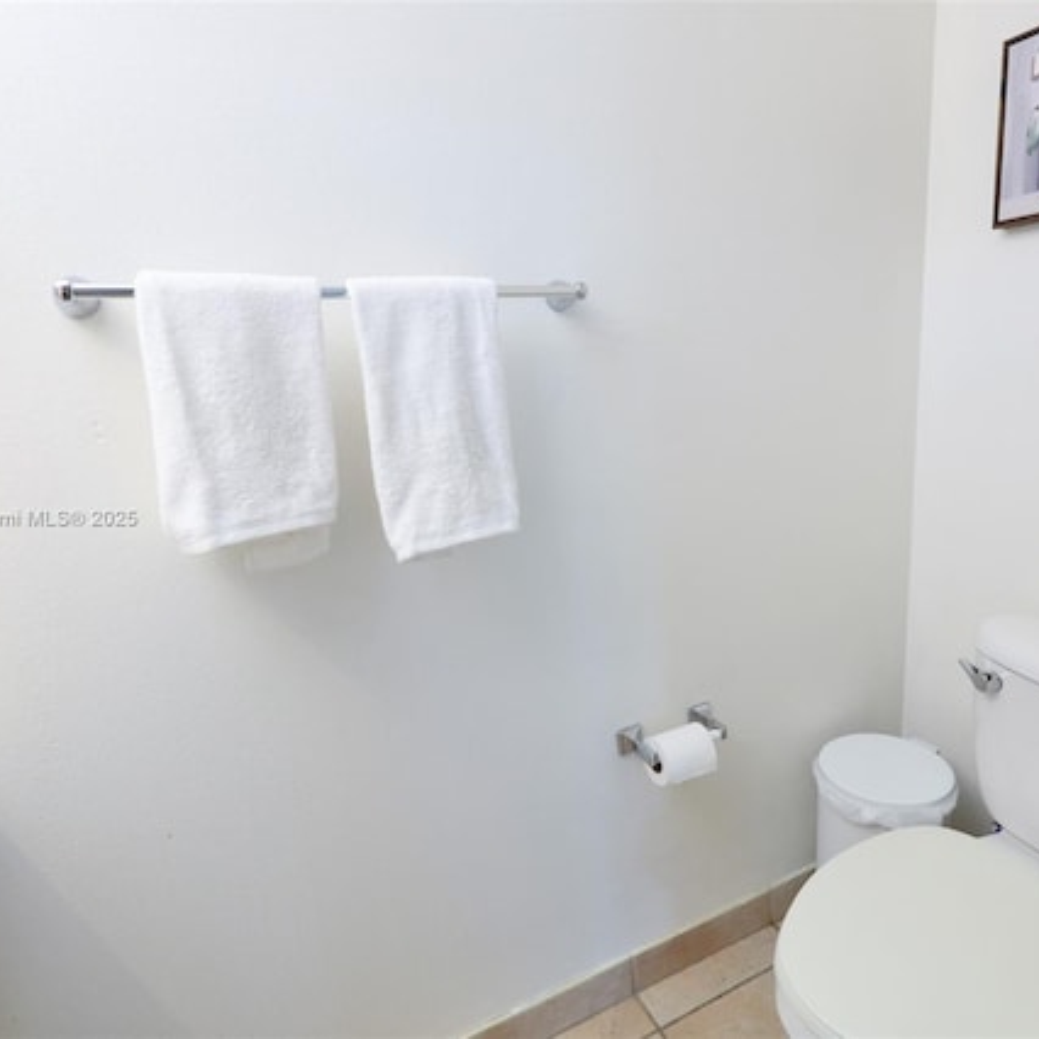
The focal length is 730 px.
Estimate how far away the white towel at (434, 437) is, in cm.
95.5
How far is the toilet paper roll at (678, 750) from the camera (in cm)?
129.5
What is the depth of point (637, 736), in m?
1.347
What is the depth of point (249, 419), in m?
0.842
